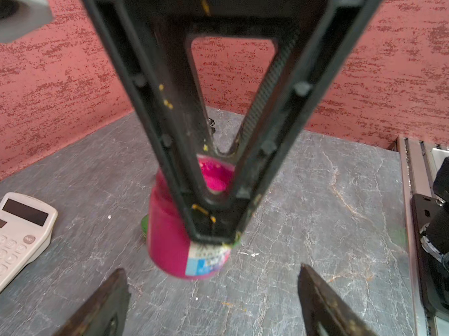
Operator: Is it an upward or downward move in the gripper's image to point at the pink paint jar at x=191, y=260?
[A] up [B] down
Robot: A
